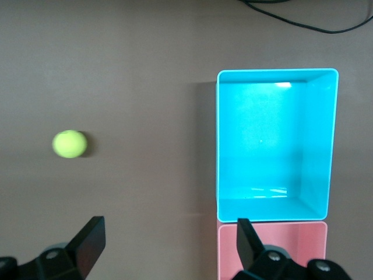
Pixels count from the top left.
- Could you tell me how far apart the surface at (x=142, y=143) and the surface at (x=16, y=120) really are? Measure in mm. Tell me briefly.
- The real-world distance between the surface at (x=142, y=143) and the surface at (x=16, y=120) is approximately 319 millimeters.
- What's the z-distance of the pink bin @ (x=285, y=238) from the camera? Measure in mm. Tell me briefly.
- The distance between the lens and the pink bin @ (x=285, y=238) is 590 millimeters.
- is the surface at (x=139, y=269) further away than 900 millimeters from cam
- No
- how far is it the pink bin @ (x=285, y=238) to the surface at (x=139, y=269)
Measure in mm. Tell me briefly.
- Measured in 3D, the distance from the pink bin @ (x=285, y=238) to the surface at (x=139, y=269) is 401 millimeters.
- Is the surface at (x=266, y=81) more distant from the camera than 910 millimeters?
- No
- If you stretched a string from the surface at (x=148, y=251) straight to the surface at (x=190, y=48), how long would it be? Measure in mm. Tell me briefly.
- A string stretched from the surface at (x=148, y=251) to the surface at (x=190, y=48) would measure 528 millimeters.
- how far between the surface at (x=303, y=142) and the surface at (x=266, y=81)
Measure in mm. Tell me briefly.
- From the surface at (x=303, y=142) to the surface at (x=266, y=81) it is 178 millimeters.
